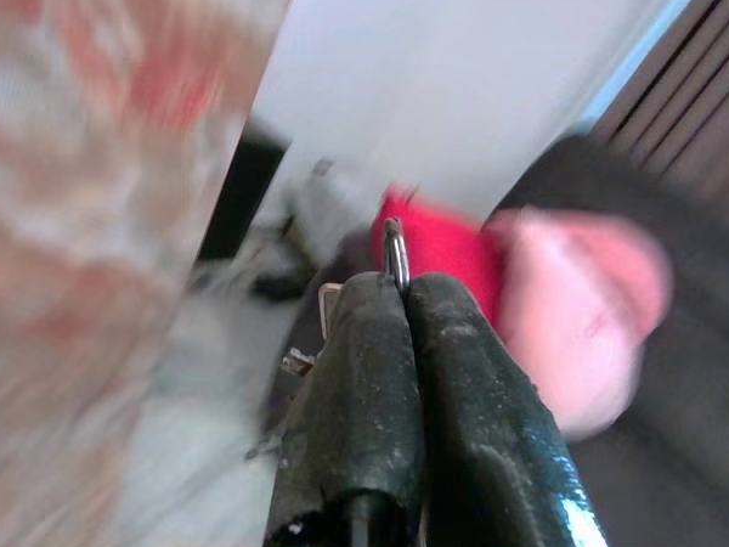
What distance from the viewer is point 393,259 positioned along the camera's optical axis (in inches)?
4.01

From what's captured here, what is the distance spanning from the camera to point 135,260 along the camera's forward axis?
0.258 m

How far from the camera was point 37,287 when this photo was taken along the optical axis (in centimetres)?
22.2

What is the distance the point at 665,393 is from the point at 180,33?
0.930 m

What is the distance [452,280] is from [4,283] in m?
0.210

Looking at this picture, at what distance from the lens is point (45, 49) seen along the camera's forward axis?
0.163 meters

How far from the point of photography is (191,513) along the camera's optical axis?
2.894 ft

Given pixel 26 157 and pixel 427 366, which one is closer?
pixel 427 366

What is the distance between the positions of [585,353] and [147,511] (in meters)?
0.774

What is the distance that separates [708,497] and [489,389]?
972 millimetres

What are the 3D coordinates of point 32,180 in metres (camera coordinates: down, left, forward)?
(-0.037, 0.131, 0.188)

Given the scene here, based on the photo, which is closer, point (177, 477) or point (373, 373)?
point (373, 373)

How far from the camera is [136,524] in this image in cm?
82.6

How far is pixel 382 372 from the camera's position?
6.3 centimetres

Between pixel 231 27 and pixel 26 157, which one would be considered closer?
pixel 26 157

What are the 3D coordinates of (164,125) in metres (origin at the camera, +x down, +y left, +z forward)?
(-0.068, 0.091, 0.220)

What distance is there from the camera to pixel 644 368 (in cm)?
86.7
